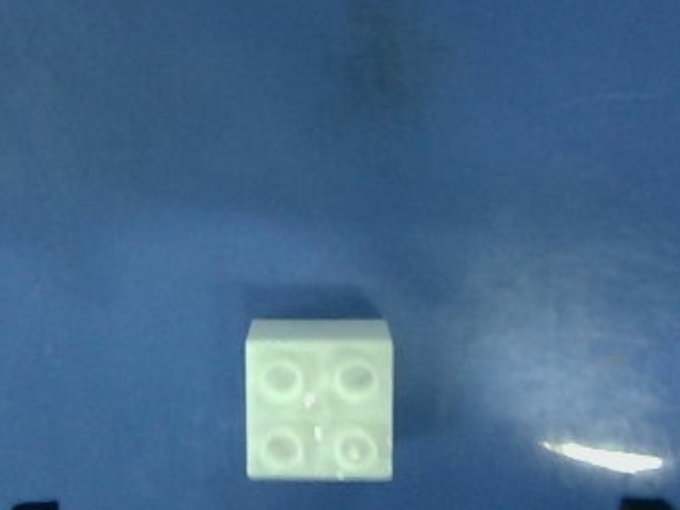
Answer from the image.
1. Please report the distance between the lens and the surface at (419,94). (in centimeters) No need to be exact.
Close to 20 cm.
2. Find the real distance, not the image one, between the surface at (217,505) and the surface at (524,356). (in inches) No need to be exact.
3 in
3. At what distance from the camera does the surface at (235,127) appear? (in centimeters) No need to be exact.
The camera is 20 cm from the surface at (235,127).
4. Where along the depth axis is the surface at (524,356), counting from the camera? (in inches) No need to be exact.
I'd estimate 9 in.
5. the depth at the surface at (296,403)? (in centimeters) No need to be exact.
Close to 20 cm.
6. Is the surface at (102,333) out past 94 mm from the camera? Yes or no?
yes
